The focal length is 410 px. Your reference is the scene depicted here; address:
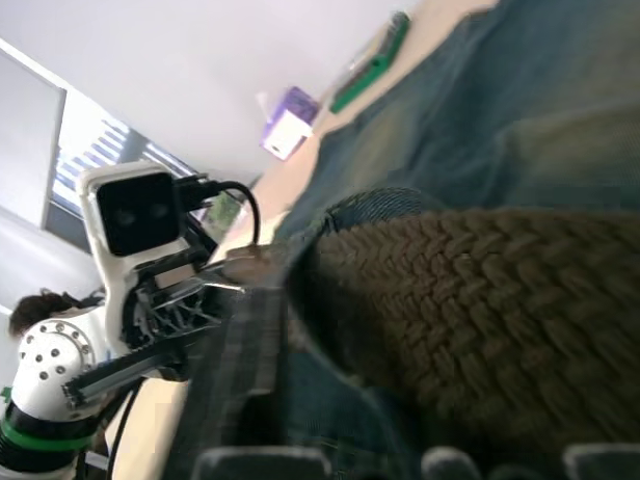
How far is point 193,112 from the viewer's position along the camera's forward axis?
137.0 centimetres

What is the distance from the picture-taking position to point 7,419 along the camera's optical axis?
260 mm

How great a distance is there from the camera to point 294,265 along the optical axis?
136 millimetres

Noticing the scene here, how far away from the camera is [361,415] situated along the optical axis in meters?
0.154

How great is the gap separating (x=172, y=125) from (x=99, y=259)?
1.414 metres

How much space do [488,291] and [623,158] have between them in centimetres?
10.9

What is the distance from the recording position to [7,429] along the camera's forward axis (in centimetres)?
25.8

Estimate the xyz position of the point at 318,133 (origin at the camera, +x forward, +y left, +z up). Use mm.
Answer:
(684, 2, 179)

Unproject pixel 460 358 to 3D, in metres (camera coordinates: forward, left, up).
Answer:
(0.078, -0.027, -0.023)

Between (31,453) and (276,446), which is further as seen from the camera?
(31,453)

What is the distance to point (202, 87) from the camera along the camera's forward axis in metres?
1.253

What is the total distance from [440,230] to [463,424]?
0.136 ft

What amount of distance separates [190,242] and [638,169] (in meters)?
0.204

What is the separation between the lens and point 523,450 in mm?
65

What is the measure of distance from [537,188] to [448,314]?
11.6cm

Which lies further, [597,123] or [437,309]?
[597,123]

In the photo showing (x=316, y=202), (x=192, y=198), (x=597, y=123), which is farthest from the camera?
(x=316, y=202)

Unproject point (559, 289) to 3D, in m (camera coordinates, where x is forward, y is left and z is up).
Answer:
(0.067, -0.040, -0.008)

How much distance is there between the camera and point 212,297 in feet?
0.584

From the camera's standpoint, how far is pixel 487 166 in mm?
206

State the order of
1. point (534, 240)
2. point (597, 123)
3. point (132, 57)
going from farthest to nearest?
point (132, 57), point (597, 123), point (534, 240)

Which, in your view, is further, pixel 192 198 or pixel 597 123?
pixel 192 198

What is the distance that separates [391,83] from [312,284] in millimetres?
417
